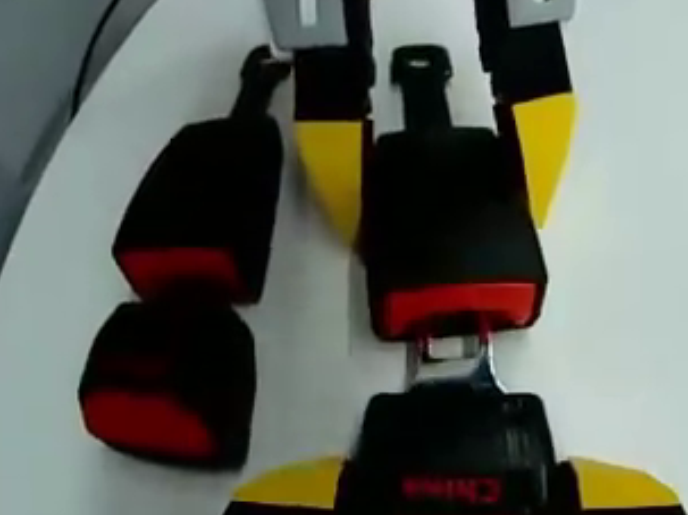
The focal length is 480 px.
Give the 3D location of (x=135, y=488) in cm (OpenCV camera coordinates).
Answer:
(-7.5, 7.8, 14.2)

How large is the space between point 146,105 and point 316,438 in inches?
8.06

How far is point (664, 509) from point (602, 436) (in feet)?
0.211

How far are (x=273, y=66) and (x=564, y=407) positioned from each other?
0.208m

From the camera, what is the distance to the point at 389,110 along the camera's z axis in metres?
0.215

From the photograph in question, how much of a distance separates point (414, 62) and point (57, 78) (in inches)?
9.45

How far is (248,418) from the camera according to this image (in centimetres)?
13.8

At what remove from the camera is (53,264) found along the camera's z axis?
0.652ft

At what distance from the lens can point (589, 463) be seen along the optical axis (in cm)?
9.0

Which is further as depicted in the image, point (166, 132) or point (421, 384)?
point (166, 132)

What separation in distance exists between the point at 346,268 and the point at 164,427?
0.278ft

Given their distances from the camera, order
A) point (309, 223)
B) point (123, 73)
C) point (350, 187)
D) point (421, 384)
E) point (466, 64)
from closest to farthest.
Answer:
point (421, 384), point (350, 187), point (309, 223), point (466, 64), point (123, 73)

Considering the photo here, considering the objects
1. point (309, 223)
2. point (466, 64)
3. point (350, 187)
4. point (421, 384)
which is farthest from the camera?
point (466, 64)

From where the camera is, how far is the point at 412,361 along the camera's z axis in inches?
5.73

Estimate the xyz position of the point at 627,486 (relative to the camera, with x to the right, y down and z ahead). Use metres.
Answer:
(0.055, 0.048, 0.077)

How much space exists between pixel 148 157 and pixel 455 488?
0.664 ft

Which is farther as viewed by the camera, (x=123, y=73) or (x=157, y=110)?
(x=123, y=73)

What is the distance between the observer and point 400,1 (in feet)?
0.893

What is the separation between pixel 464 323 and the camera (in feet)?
0.456

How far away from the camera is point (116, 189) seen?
21.6 cm

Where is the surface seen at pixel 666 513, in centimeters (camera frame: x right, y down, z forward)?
(5.6, 4.9, 6.5)

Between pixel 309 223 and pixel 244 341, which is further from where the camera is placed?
pixel 309 223

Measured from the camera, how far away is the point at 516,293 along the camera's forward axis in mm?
131
